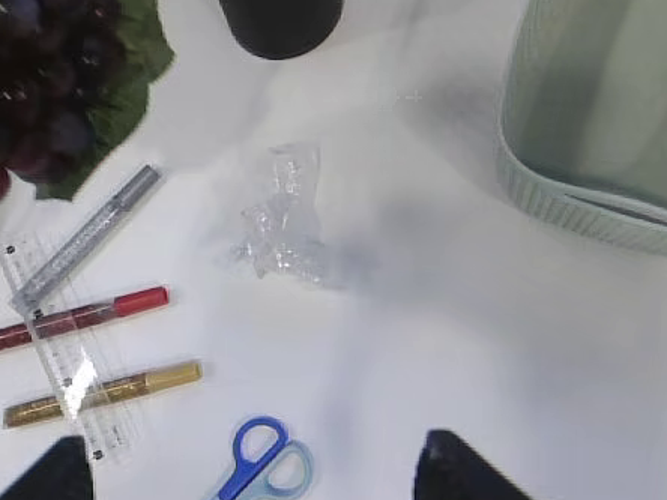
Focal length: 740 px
Question: In this image, is the blue scissors at [250, 485] less than 15 cm from the tips of the fingers?
Answer: no

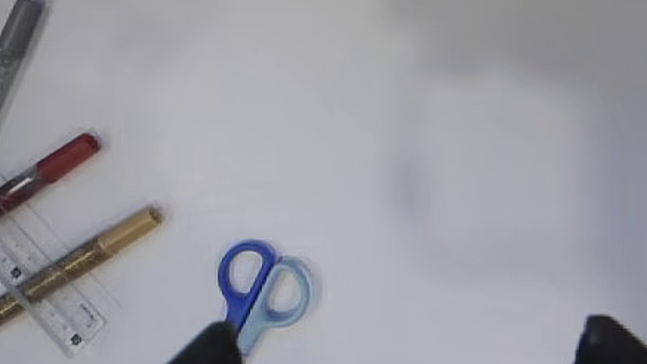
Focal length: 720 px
Question: In this image, is the blue scissors at [250, 311] less than 10 cm from the tips of the fingers?
Answer: no

